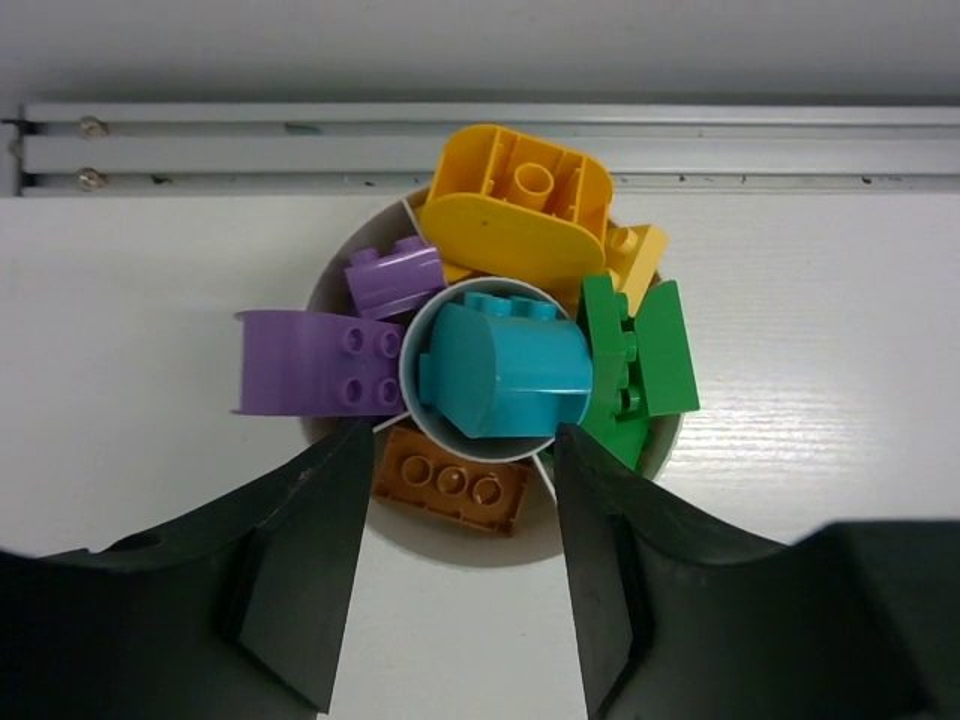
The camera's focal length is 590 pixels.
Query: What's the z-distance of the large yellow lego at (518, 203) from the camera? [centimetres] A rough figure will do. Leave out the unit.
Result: 19
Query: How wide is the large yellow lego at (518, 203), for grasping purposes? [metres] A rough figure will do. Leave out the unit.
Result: 0.06
